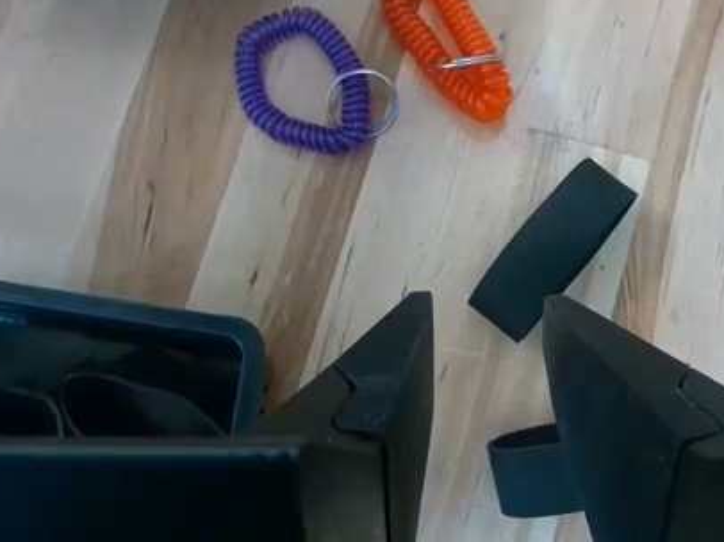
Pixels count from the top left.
**Question:** Can you tell which is nearer the fingertips, the purple coil near (x=298, y=22) or the orange coil near (x=473, y=86)?
**Answer:** orange coil

